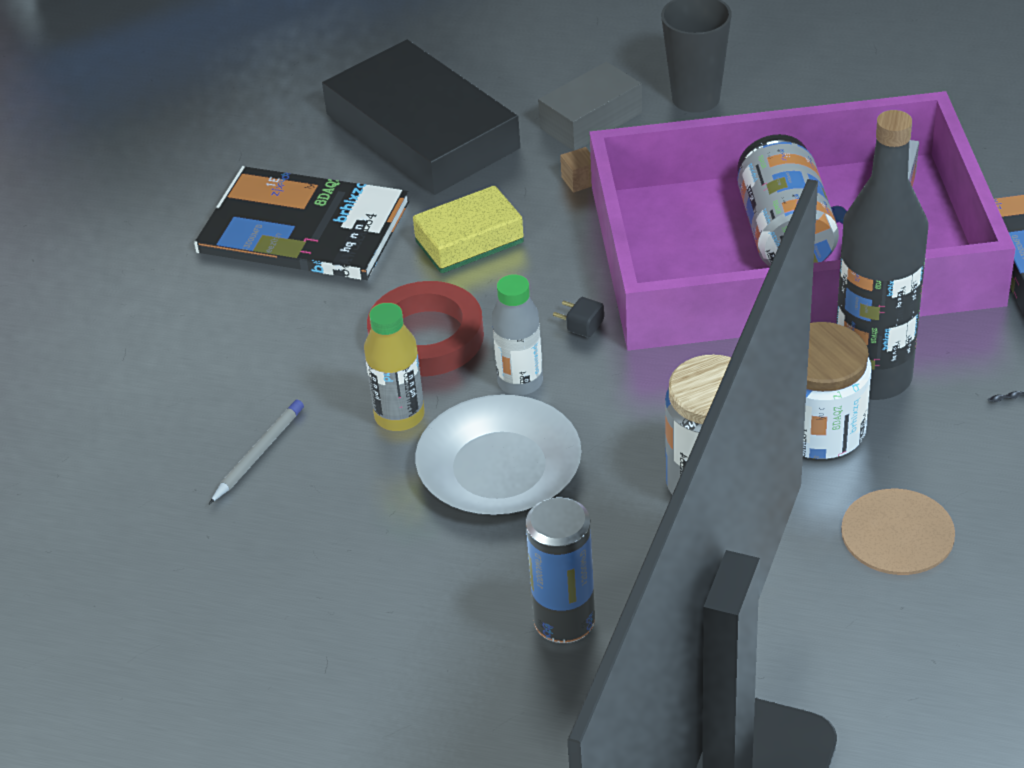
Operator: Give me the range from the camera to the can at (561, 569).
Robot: 1.70 m
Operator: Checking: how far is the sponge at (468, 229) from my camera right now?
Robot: 2.13 m
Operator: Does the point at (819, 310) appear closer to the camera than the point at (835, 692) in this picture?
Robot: no
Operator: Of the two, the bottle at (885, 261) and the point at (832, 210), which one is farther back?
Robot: the point at (832, 210)
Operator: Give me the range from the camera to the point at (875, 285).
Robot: 1.86 m
